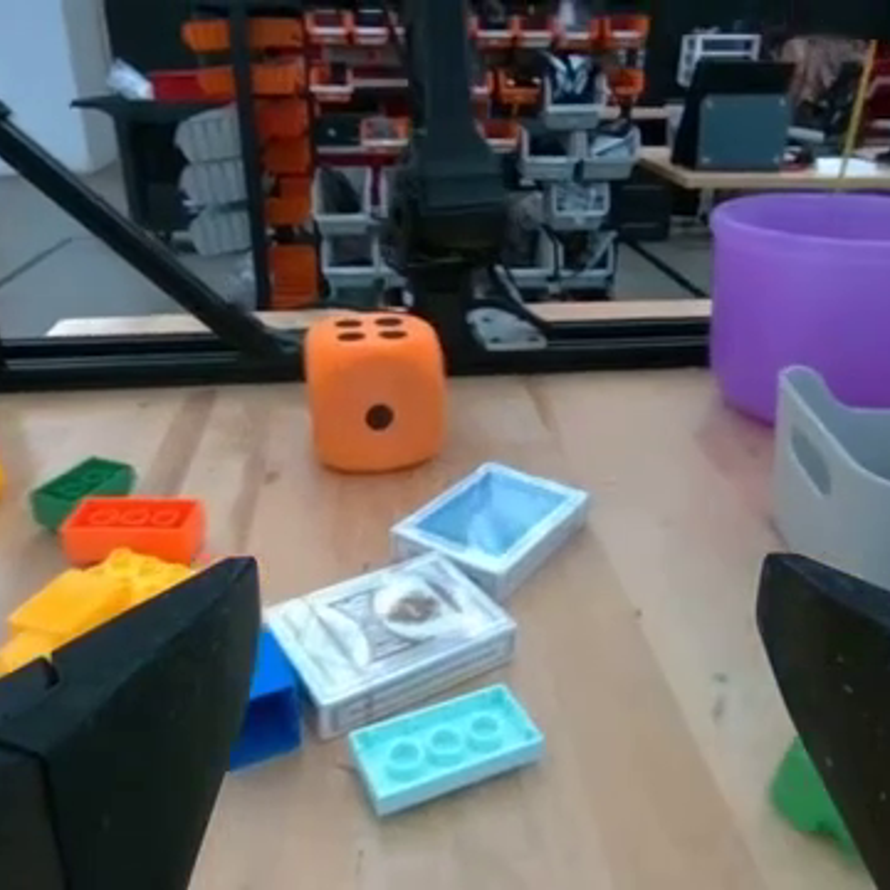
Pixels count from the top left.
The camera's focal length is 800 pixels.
Measure the width of the smaller blue brick near [446, 745] from the image. (in mm) Return JSON. -> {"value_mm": 33}
how long is the thing, the smaller blue brick near [446, 745]
(in mm) Return JSON. -> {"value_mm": 65}
Find which of the orange brick near [156, 527] and the smaller blue brick near [446, 745] lies farther from the camera. Return JSON. -> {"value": "orange brick"}
At what distance from the camera does the purple bucket appear, in mm? Return JSON. -> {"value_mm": 467}
